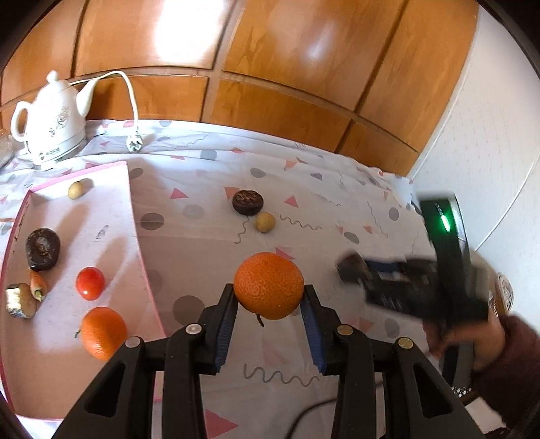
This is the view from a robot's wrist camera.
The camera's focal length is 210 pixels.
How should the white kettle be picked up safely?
Hold it by its handle and keep it upright so nothing spills.
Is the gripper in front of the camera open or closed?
The gripper is partly open, with its two black fingers apart around the round orange item.
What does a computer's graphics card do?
It processes and produces the images that are shown on the screen.
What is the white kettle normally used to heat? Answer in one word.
Water
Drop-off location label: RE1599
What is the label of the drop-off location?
RE1599
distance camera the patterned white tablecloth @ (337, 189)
Approximately 43.3 centimetres.
